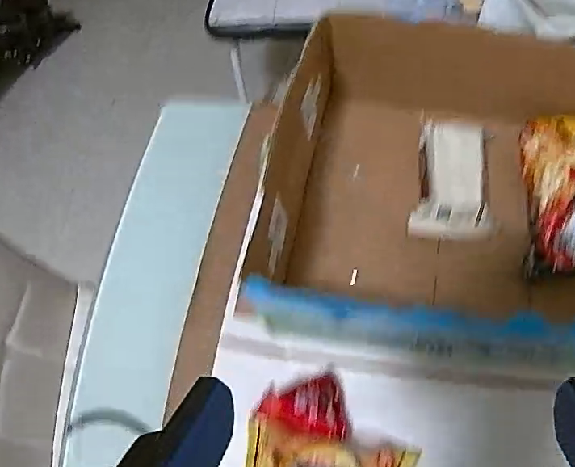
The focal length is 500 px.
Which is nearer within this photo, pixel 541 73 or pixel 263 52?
pixel 541 73

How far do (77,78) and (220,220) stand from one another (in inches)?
57.18

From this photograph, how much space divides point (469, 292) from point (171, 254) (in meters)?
0.258

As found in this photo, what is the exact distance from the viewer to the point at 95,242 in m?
1.307

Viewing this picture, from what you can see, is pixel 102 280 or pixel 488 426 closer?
pixel 488 426

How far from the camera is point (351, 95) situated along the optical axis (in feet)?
1.536

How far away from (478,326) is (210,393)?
20.2 centimetres

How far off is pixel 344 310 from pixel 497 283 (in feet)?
0.554

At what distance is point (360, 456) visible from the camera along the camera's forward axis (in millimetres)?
321

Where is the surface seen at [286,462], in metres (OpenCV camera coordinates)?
(-0.006, 0.154, 0.313)

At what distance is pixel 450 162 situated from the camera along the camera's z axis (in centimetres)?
39.5

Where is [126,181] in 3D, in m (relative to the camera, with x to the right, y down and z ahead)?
(-0.469, -0.148, 1.376)

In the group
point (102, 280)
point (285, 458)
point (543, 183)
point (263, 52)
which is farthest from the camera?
point (263, 52)

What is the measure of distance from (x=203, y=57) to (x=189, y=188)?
1.223m

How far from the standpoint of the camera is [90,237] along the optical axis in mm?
1316

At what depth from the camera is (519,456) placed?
320mm

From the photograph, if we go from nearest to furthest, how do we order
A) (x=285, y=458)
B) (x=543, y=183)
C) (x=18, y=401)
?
(x=285, y=458), (x=543, y=183), (x=18, y=401)

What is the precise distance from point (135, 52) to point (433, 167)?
1498mm

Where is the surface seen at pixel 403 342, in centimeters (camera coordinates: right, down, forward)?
(8.7, 8.3, 36.4)

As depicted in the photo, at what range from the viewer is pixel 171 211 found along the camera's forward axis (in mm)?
457

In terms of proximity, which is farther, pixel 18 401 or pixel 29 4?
pixel 29 4

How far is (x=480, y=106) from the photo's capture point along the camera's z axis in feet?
1.426

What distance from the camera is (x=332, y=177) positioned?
43.8 cm
